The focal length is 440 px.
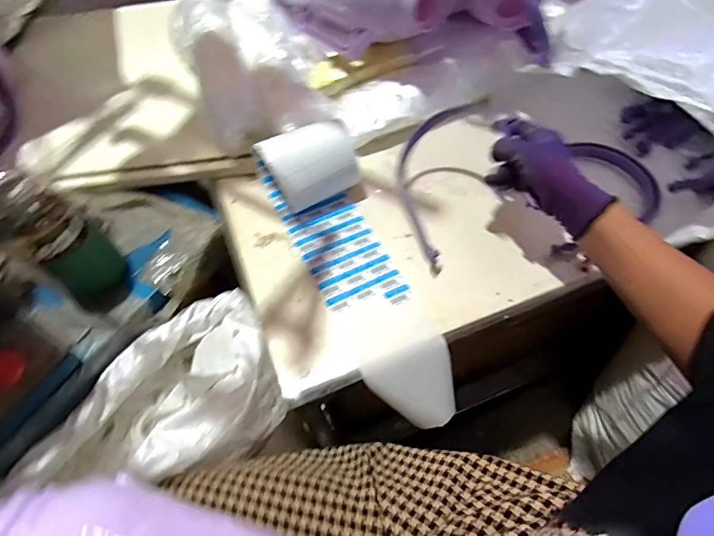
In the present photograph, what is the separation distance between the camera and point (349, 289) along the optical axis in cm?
58.9

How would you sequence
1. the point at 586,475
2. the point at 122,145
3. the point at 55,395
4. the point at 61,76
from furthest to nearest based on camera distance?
1. the point at 61,76
2. the point at 586,475
3. the point at 122,145
4. the point at 55,395

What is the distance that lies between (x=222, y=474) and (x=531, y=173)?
0.48 meters

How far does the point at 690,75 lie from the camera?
1.608 feet

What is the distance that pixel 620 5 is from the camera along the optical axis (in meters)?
0.66

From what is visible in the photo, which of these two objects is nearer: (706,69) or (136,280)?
(706,69)

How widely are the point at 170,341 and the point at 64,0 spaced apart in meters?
0.91

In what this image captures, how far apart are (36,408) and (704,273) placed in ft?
2.47

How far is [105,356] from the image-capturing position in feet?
1.95

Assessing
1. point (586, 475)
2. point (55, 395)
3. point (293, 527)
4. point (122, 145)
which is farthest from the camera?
point (586, 475)

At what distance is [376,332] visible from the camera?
545 millimetres

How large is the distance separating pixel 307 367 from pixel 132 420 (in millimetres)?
313

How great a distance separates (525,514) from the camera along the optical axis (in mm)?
417

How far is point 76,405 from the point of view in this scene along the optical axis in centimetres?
57.6

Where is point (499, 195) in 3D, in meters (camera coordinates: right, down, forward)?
(0.214, -0.109, 0.669)

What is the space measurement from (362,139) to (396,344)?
0.35 m

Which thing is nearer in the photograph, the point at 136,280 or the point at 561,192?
the point at 561,192

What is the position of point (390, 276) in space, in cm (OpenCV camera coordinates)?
(4.4, 1.1, 59.0)

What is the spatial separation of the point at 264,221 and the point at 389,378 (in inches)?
11.65

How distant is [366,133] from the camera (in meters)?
0.71

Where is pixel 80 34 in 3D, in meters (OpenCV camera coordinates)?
(-0.670, -0.564, 1.076)

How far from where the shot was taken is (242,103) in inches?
27.21
